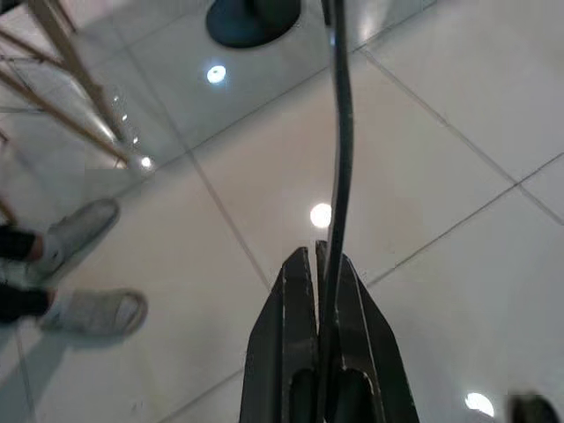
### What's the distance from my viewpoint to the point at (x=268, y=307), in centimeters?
Its depth is about 8.5 cm.

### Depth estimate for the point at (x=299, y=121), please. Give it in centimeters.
About 94.4 cm from the camera.

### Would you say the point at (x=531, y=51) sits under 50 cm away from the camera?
no

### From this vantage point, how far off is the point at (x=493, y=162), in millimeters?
Approximately 795 mm.

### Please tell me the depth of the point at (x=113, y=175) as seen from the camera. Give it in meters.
The point at (x=113, y=175) sits about 1.011 m away.

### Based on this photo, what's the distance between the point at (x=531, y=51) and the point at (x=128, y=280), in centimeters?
Roughly 112.5 cm in a straight line.

